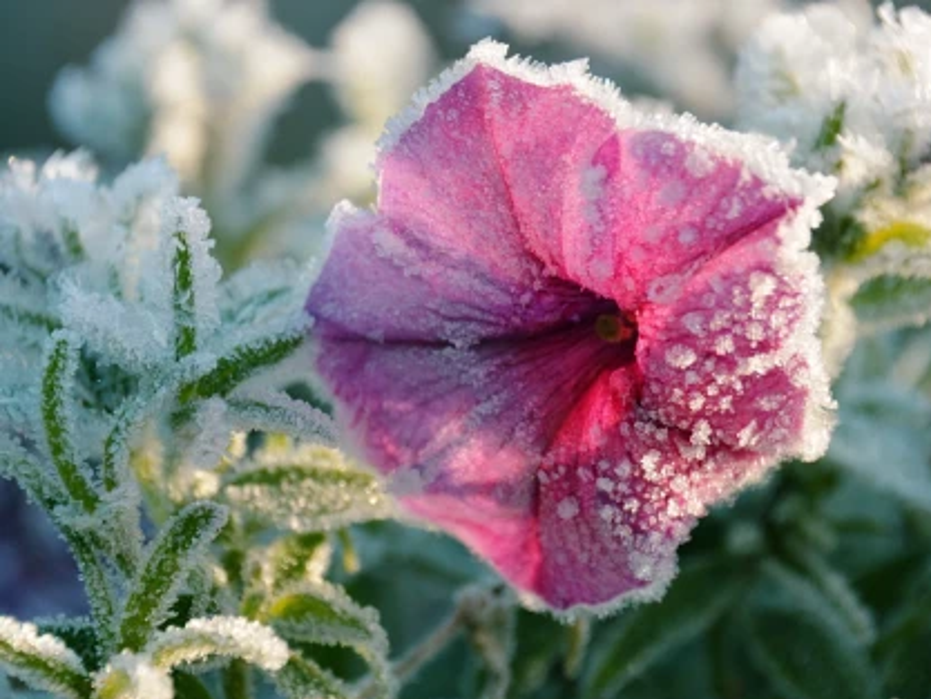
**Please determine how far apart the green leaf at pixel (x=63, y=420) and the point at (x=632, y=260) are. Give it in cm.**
6.6 cm

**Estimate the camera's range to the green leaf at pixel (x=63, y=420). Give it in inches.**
9.7 in

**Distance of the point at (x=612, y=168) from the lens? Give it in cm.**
23.2 cm

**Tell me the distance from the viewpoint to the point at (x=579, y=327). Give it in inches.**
9.9 in

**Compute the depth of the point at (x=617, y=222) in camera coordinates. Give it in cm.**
23.5 cm

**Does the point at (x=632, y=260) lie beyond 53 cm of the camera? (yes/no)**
no

